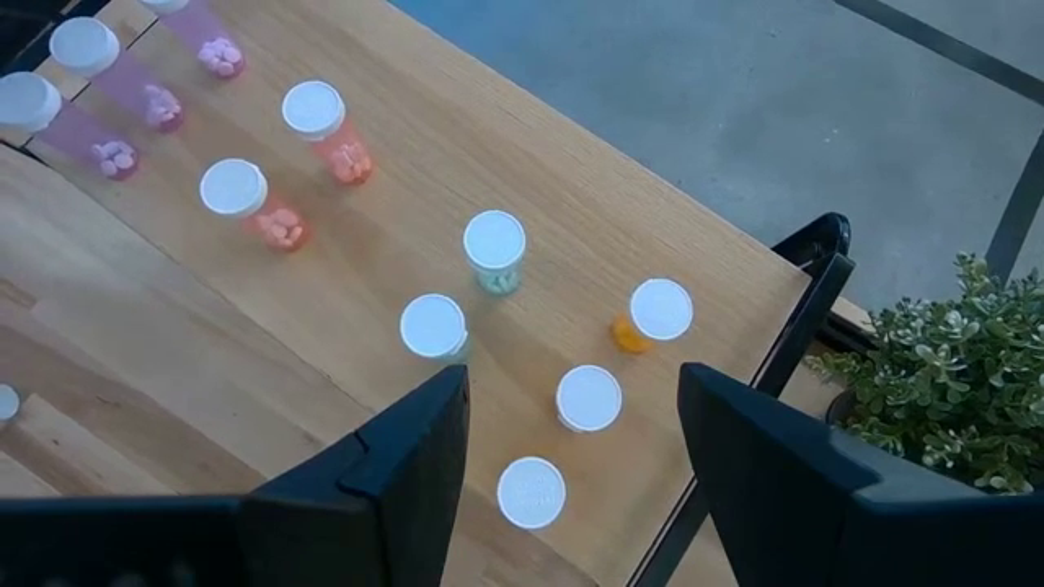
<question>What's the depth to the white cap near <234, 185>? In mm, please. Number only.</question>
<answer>228</answer>
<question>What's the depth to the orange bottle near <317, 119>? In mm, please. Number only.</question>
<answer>235</answer>
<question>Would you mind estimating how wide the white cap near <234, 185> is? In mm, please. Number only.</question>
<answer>29</answer>
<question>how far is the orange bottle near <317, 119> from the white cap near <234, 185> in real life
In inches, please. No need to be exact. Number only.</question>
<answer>2</answer>
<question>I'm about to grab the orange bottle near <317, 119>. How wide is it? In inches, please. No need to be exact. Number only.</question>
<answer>1</answer>
